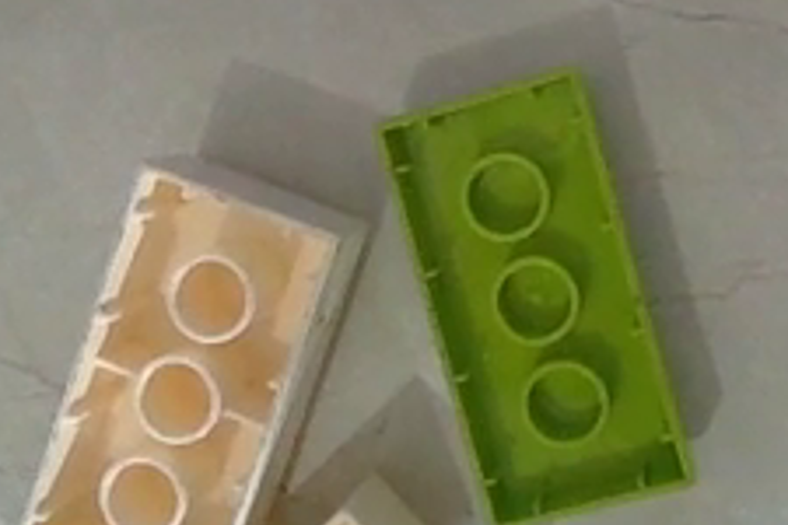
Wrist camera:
Reply with right or left: which side of the green lego at (506, 187) is the beige lego at (232, 271) on in the image? Return JSON.
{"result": "left"}
Toward the green lego at (506, 187), does the beige lego at (232, 271) need to move up or down in the image? Return JSON.
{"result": "up"}
Given a 5cm finger opening, is the green lego at (506, 187) too wide? Return JSON.
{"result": false}
